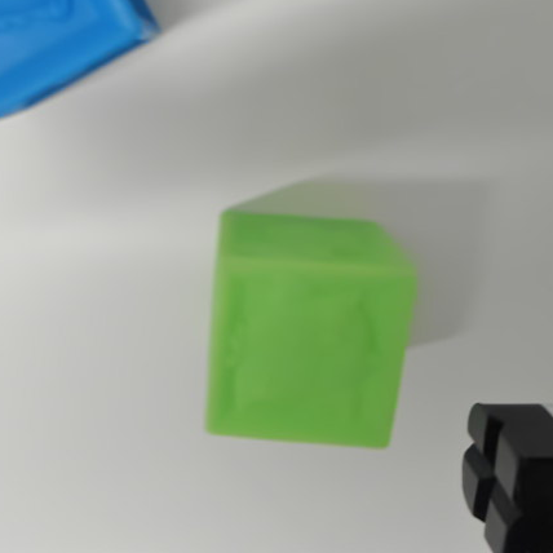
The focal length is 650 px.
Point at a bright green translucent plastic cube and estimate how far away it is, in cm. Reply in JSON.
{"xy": [315, 295], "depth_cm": 17.9}
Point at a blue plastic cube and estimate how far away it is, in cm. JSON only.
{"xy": [1, 17], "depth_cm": 16.2}
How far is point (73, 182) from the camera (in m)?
0.22
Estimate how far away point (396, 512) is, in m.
0.26
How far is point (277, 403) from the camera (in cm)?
18.9
